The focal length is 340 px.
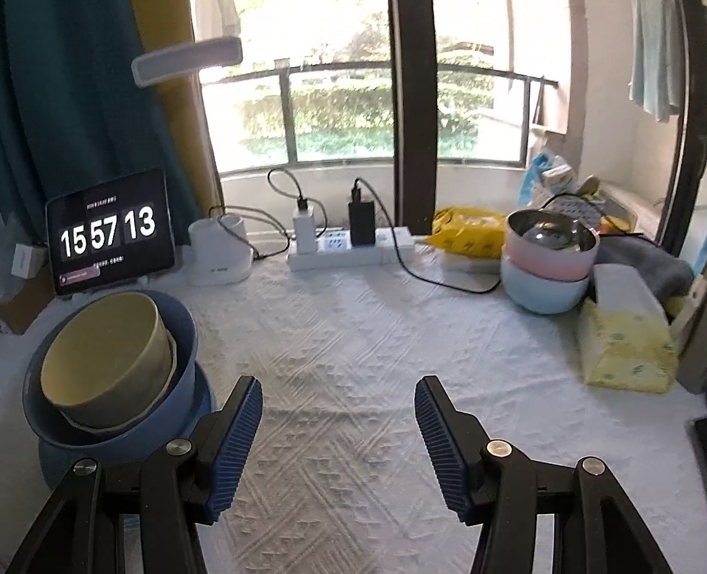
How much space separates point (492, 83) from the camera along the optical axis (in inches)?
67.72

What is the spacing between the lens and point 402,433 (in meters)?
0.27

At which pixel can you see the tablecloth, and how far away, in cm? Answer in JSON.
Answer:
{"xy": [371, 346], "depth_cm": 35.8}

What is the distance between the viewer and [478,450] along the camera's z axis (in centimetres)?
7.7

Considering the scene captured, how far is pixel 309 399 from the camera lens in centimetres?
30.0

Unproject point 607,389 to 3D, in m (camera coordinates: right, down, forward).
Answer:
(0.264, 0.104, 0.265)

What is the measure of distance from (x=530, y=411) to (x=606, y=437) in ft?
0.28

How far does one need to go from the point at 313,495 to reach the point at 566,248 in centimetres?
37.4

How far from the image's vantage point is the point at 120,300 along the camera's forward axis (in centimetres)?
23.7

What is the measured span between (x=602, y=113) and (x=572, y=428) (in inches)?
92.88

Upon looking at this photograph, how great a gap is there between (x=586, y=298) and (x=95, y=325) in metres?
0.50

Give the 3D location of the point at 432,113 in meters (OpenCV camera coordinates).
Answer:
(0.140, -0.302, 0.524)

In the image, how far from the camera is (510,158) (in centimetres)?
201.0

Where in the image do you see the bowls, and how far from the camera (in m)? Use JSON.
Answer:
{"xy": [107, 363], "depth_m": 0.221}

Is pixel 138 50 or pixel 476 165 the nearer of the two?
pixel 138 50

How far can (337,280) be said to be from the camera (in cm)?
46.7

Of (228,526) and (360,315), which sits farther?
(360,315)

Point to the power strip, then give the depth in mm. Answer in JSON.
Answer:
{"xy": [349, 253], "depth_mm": 489}

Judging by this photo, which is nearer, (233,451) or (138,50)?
(233,451)

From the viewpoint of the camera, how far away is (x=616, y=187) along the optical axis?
5.642ft
